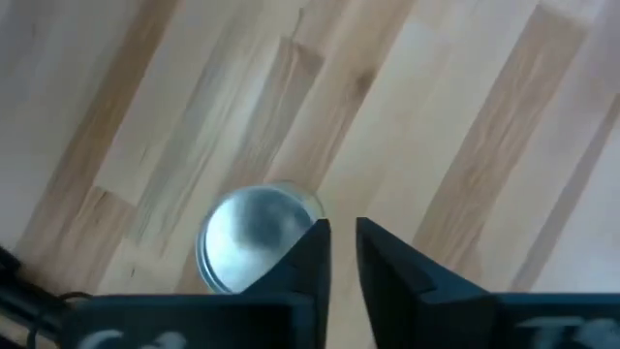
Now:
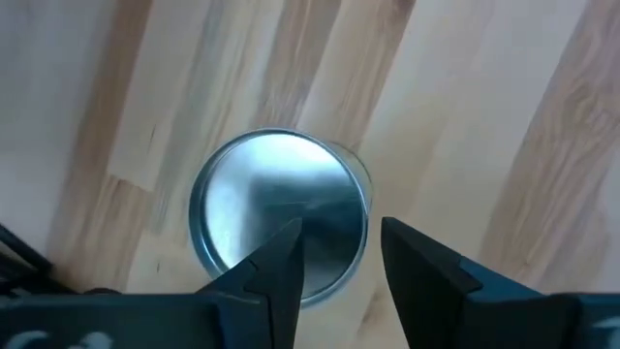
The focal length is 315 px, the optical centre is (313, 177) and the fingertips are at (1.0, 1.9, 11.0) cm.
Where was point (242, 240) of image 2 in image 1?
[234, 259]
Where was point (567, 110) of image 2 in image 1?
[464, 178]
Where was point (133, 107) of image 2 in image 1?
[127, 130]
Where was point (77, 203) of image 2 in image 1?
[57, 209]
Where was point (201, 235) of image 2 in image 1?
[202, 251]
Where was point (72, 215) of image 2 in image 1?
[50, 219]
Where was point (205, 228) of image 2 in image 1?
[205, 247]
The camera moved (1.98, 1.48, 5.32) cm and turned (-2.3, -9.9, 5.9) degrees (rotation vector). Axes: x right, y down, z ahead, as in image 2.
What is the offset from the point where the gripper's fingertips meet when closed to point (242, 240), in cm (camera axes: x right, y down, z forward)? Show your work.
Same point in image 1: (234, 259)
Lens distortion: small
Without the rotation = (234, 259) rotated by (2.3, 9.9, -5.9) degrees = (298, 248)
Parallax in x = 298 - 242 = 56 px
Pixels from centre = 298 - 313 = -15 px
Depth = (focal length * move right - pixels from centre * move ahead) / parallax = (315 * 1.98 - (-15) * 5.32) / 56 = (623.7 - (-79.8)) / 56 = 703.5 / 56 = 12.6 cm
Right of the camera = (x - centre x) * depth / focal length = (242 - 313) * 12.6 / 315 = -2.8 cm
Down from the camera = (y - centre y) * depth / focal length = (240 - 177) * 12.6 / 315 = 2.5 cm
From the fingertips = (right, down, depth) - fingertips = (-2.8, 2.5, 12.6) - (1.0, 1.9, 11.0) = (-3.8, 0.6, 1.6) cm
Between the fingers? maybe
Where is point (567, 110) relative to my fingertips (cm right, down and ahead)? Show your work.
Same point in image 1: (464, 178)
Lens distortion: small
Without the rotation = (464, 178) rotated by (2.3, 9.9, -5.9) degrees = (537, 145)
Parallax in y = 145 - 110 = 35 px
Pixels from centre = 145 - 177 = -32 px
Depth = (focal length * move down - pixels from centre * move ahead) / parallax = (315 * 1.48 - (-32) * 5.32) / 35 = (466.2 - (-170.24)) / 35 = 636.44 / 35 = 18.2 cm
Right of the camera: about 14.9 cm
Down from the camera: about -4.0 cm
From the fingertips = (right, down, depth) - fingertips = (14.9, -4.0, 18.2) - (1.0, 1.9, 11.0) = (13.9, -5.9, 7.2) cm
Between the fingers? no
